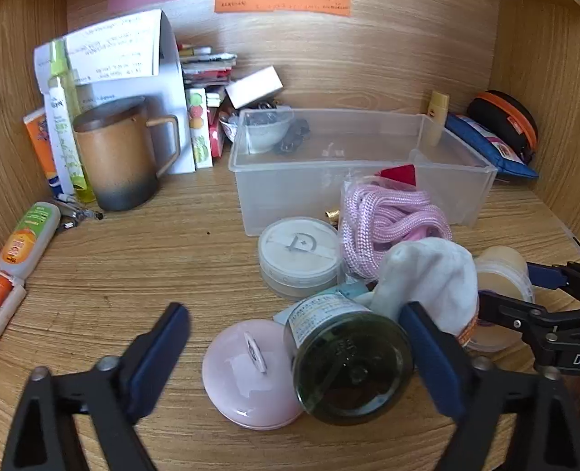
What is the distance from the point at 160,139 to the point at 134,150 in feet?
0.176

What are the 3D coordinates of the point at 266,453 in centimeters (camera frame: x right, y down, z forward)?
(-1.4, 12.0, 11.9)

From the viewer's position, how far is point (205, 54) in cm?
30.9

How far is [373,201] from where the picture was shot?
187 mm

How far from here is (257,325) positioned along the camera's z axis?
14.7 cm

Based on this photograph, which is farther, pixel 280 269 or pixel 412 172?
pixel 412 172

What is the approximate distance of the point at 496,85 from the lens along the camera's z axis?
38.0 centimetres

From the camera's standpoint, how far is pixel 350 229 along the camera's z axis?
18.9 cm

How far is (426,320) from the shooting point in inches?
3.50

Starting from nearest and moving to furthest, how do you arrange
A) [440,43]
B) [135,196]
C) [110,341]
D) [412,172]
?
[110,341] < [412,172] < [135,196] < [440,43]

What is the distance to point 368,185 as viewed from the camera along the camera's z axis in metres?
0.199

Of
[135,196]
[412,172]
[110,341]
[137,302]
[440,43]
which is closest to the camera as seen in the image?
[110,341]

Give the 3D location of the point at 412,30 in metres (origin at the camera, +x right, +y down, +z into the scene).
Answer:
(0.208, -0.350, 0.345)

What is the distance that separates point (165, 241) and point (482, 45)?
62.7cm

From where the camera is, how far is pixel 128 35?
18.6 centimetres

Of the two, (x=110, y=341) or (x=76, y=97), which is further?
(x=76, y=97)

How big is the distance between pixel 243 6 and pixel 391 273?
0.423m

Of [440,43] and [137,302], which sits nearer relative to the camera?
[137,302]

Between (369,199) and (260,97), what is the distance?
245 millimetres

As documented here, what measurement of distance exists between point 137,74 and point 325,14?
0.297m

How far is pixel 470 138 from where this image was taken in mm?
362

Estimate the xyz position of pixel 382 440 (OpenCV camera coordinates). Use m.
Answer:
(0.052, 0.119, 0.122)

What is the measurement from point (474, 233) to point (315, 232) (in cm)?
19.2
